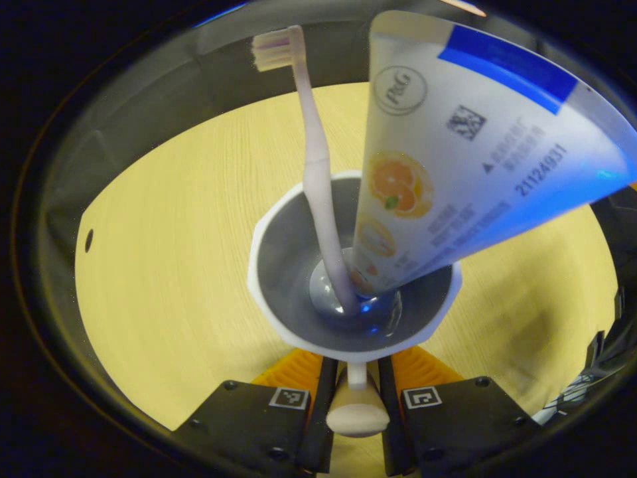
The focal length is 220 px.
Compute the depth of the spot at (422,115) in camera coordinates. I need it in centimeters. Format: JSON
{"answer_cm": 3.0}

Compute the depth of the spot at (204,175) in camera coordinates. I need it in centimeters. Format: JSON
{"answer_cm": 24.4}

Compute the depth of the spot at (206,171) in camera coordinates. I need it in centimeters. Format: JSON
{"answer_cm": 24.7}

